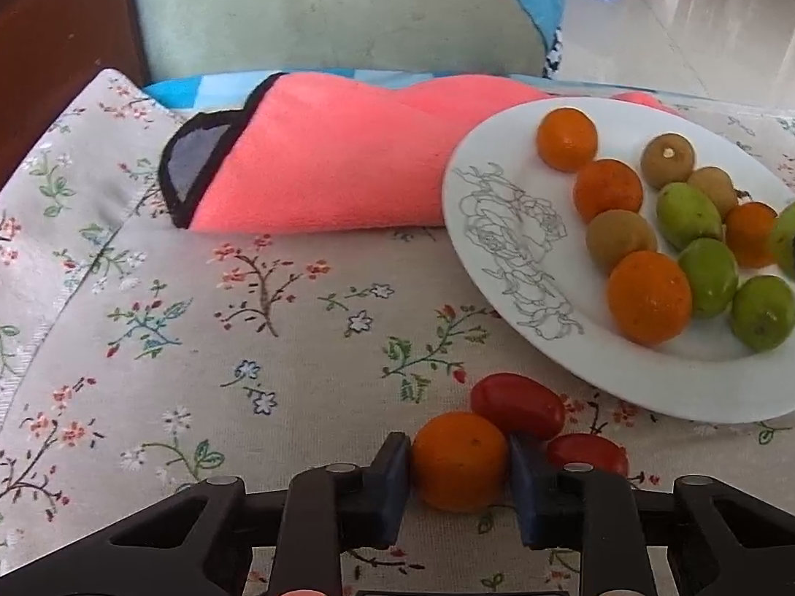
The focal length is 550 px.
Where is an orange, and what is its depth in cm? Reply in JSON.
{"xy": [647, 292], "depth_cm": 18.7}
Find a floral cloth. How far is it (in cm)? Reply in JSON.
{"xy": [263, 357], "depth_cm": 19.1}
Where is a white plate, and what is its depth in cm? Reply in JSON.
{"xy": [514, 226], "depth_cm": 22.6}
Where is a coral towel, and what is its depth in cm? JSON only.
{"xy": [319, 150], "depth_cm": 23.5}
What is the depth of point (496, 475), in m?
0.144
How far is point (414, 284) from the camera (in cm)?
22.1
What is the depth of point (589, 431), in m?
0.182
